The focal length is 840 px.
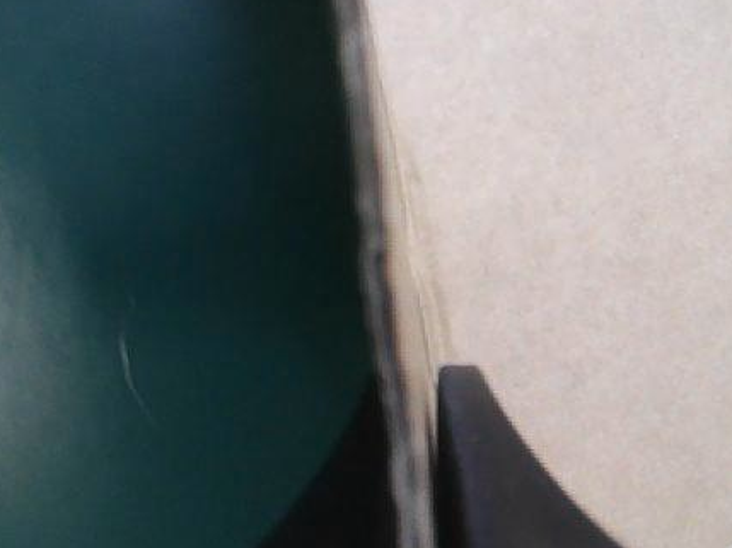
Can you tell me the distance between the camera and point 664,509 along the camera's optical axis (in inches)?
7.93

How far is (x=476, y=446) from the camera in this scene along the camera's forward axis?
9.4cm

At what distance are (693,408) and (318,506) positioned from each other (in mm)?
138

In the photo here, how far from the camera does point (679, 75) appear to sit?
0.574ft

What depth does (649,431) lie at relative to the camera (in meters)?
0.195

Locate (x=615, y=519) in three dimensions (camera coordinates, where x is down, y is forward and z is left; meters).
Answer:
(0.057, 0.199, -0.058)

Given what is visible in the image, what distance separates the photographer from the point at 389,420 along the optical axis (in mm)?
102

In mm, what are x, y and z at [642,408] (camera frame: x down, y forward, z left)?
(31, 194, -64)

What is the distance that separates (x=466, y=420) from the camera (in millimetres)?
100

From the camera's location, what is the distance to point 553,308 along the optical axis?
7.21 inches

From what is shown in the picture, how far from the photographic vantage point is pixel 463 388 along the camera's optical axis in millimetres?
109

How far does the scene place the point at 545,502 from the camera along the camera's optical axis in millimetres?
83

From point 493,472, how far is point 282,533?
0.89 inches

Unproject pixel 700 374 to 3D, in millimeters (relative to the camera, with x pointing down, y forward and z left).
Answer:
(23, 194, -77)
